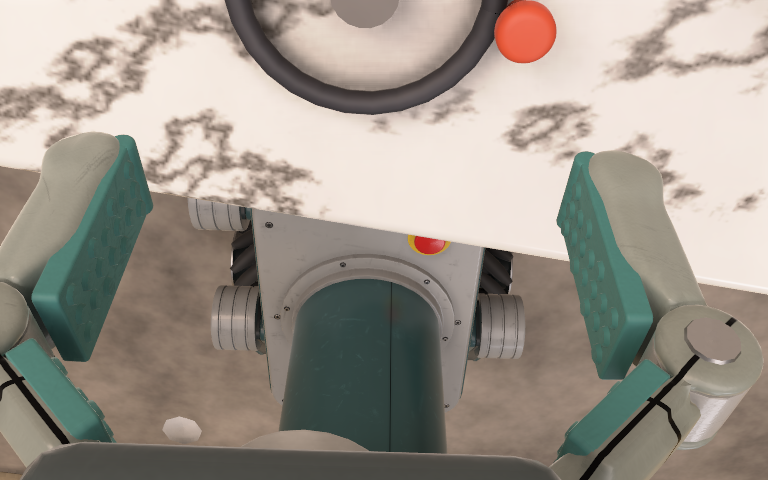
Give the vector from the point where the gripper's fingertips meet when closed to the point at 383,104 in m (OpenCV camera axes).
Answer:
(0.005, -0.045, 0.175)

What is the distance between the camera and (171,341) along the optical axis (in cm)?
155.5

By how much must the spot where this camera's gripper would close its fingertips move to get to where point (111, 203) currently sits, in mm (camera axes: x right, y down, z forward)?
(-36, 6, -15)

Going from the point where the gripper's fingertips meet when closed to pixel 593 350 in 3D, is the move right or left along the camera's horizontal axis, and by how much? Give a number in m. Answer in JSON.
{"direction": "right", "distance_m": 0.035}

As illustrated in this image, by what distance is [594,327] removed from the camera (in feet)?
0.334

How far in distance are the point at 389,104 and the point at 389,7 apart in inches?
1.71

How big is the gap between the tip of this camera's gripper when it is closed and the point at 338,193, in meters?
0.225

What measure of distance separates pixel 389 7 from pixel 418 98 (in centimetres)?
4.2

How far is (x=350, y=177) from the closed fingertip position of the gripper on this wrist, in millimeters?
219

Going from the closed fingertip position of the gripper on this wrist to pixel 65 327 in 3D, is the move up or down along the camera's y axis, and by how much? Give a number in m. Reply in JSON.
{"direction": "down", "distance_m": 0.023}

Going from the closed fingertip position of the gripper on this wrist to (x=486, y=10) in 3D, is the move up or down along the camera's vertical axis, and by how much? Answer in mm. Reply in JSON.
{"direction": "up", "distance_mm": 76}

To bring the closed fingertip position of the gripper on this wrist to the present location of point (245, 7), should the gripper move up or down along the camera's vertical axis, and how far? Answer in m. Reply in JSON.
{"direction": "up", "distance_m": 0.078}

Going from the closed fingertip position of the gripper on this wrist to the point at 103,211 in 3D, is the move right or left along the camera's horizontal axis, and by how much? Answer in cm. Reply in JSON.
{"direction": "left", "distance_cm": 3.6}

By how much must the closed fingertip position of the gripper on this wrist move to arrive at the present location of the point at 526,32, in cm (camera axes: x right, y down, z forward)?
(5.6, -6.3, 13.4)

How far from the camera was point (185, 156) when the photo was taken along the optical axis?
331mm

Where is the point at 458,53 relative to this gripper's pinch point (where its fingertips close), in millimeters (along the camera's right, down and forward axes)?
(35, -64, 164)

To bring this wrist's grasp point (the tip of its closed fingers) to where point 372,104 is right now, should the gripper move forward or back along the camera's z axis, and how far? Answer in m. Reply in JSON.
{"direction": "forward", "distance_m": 0.175}

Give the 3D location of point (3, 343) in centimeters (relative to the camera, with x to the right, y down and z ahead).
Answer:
(-4.6, 1.2, 8.5)

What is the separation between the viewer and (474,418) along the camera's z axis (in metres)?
1.716

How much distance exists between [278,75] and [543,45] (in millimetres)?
105
